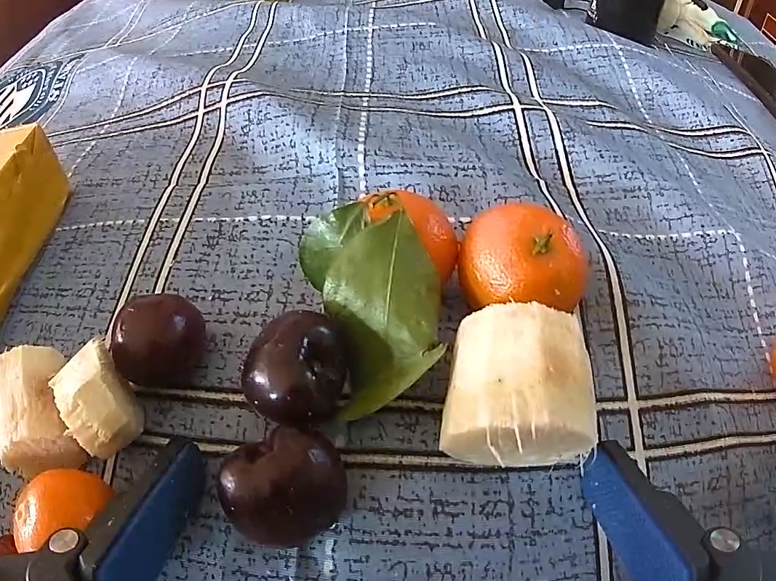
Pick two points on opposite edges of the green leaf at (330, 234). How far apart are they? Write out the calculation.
Physical size ≈ 2.3 cm
Opposite edges: (304, 275), (351, 202)
Apparent size = sqrt((351 - 304)^2 + (275 - 202)^2) = 87 px
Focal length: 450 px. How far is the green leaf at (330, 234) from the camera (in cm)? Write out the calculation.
Depth = focal length * physical size / apparent size = 450 * 2.3 / 87 = 11.9 cm
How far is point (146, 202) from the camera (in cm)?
16.2
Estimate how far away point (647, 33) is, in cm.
24.7
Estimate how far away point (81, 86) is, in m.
0.222
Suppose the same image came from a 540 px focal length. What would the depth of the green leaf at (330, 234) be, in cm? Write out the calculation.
Depth = focal length * physical size / apparent size = 540 * 2.3 / 87 = 14.3 cm
